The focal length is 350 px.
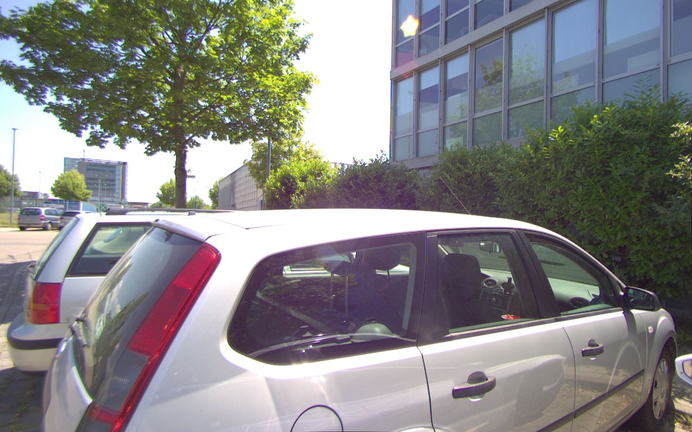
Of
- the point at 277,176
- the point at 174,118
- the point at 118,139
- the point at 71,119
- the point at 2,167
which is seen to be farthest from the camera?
the point at 2,167

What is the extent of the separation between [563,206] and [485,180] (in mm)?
1943

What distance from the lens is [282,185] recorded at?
12956 mm

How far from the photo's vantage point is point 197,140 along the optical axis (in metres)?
9.38

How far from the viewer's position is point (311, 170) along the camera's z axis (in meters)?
13.3

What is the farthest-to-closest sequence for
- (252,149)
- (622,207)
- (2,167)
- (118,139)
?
(2,167) → (252,149) → (118,139) → (622,207)

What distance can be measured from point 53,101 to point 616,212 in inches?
463

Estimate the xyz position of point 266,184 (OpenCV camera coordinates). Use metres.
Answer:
(-3.08, -1.25, 13.31)

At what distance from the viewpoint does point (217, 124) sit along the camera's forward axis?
325 inches

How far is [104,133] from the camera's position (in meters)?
9.80

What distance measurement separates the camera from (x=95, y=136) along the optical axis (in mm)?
9762

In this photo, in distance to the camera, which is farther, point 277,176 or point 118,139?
point 277,176

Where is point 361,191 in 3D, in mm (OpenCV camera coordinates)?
(336, -678, 9295)

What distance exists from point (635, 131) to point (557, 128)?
940 millimetres

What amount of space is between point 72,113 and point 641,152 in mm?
11794

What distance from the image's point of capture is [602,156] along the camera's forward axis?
17.3 ft

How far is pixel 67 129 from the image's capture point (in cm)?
927

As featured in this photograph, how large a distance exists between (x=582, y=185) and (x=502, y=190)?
1280 millimetres

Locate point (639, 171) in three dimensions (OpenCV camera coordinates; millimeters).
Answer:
(3660, -576, 4468)

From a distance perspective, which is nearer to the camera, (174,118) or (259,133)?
(174,118)

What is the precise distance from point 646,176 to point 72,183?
88.1m

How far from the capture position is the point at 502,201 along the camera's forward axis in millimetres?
6175
